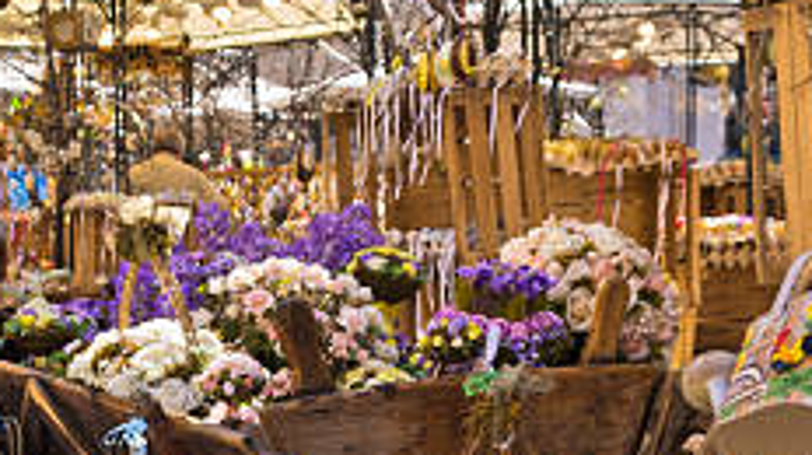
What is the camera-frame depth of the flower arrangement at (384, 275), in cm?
388.9
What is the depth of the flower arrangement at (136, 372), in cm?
337.2
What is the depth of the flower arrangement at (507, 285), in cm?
368.5
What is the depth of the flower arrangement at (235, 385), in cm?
319.7
